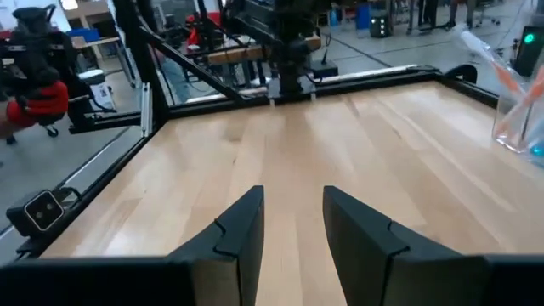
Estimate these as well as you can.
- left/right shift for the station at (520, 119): 32.9 centimeters right
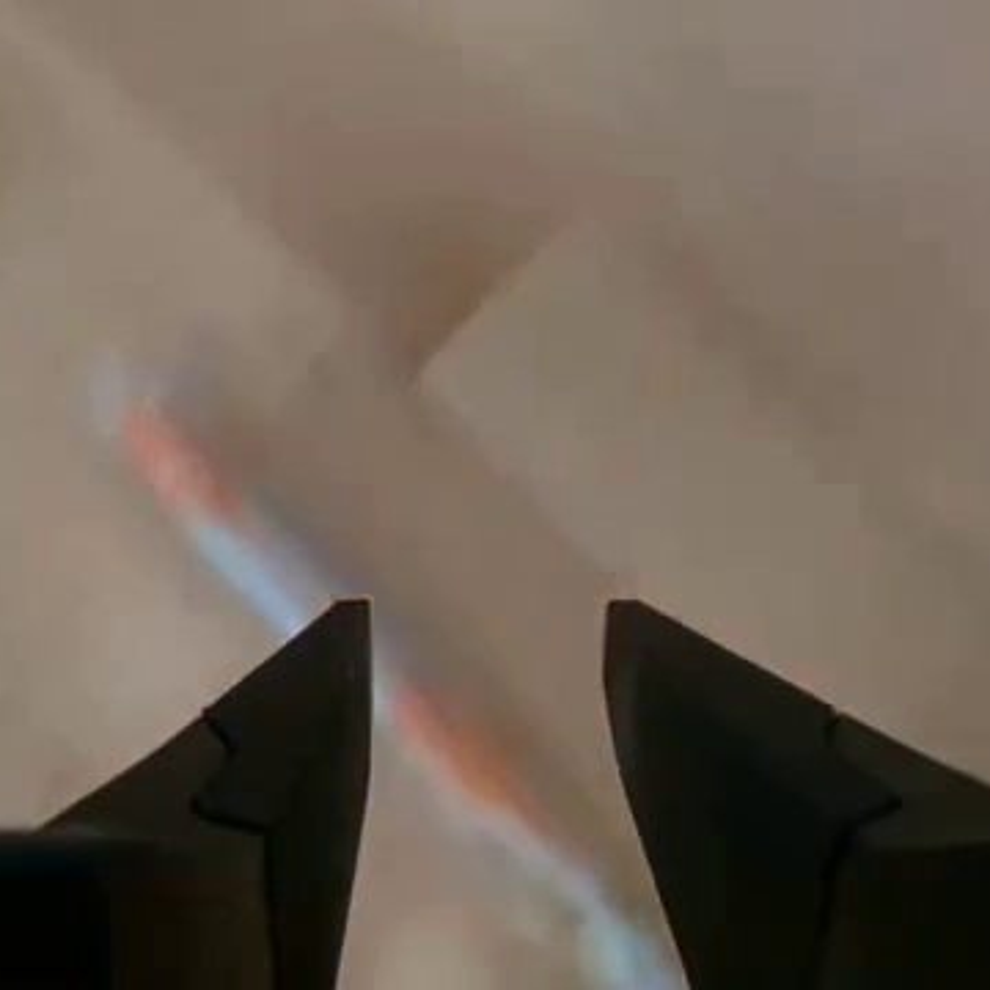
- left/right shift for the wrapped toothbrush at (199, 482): 5.5 centimeters left
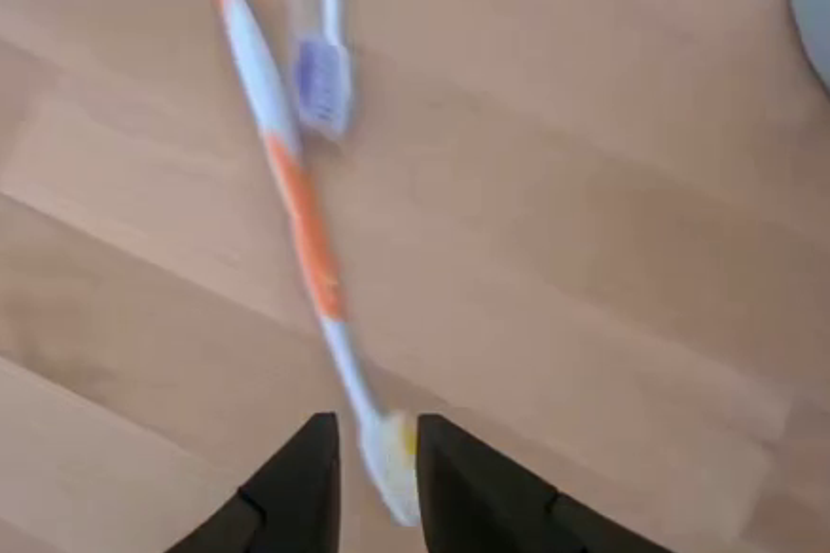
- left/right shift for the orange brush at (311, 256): 1.6 centimeters left
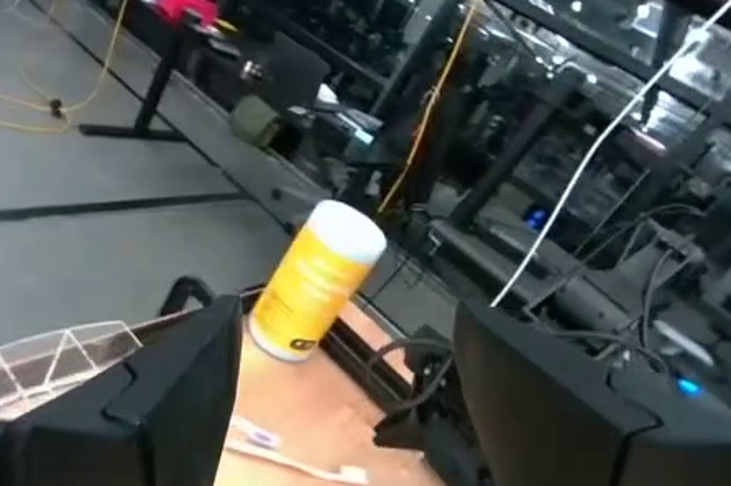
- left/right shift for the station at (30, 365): 24.8 centimeters left
